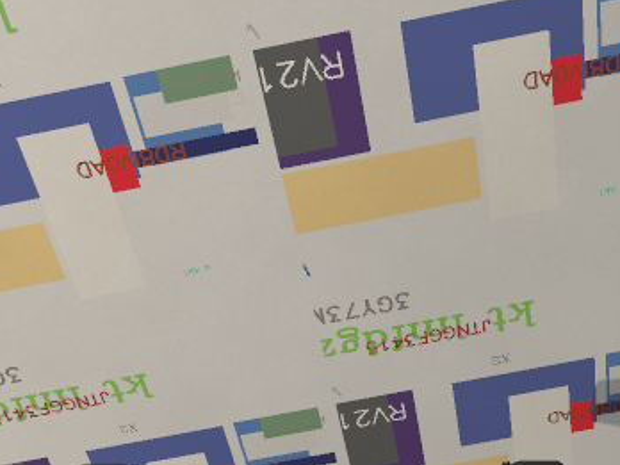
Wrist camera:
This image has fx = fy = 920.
Q1. Estimate depth: the point at (524, 410). Report lengths in cm. Number only.
A1. 17.6

Q2. Need the closer of the point at (309, 34) and the point at (355, 367) to the camera.
A2. point at (309, 34)

Q3. At what distance from the camera does the point at (344, 211) appear, in cm? Number only.
A3. 15.1

Q4. How far from the camera would you say the point at (357, 316) is, in cm? Number only.
A4. 16.2

Q5. Looking at this photo, what's the depth of the point at (228, 449), in cm? Number only.
A5. 17.7

